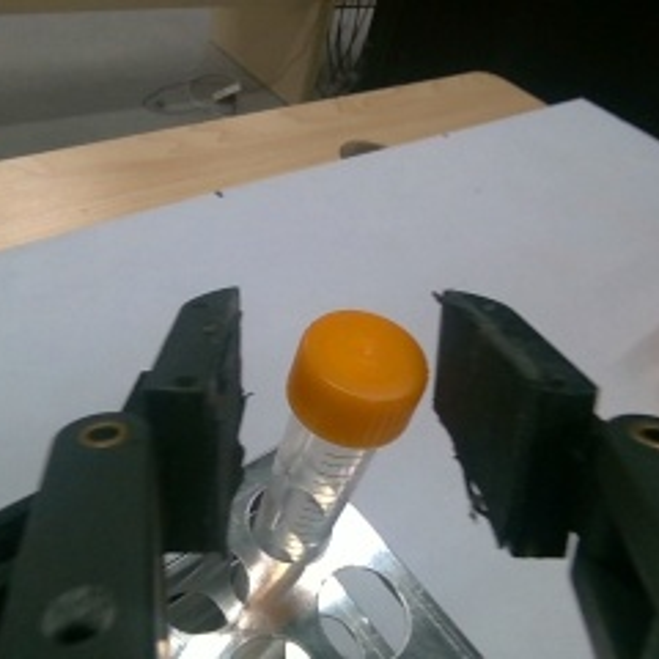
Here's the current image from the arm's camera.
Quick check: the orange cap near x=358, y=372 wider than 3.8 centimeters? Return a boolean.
false
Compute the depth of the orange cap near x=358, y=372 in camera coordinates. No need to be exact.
About 9 centimeters from the camera.
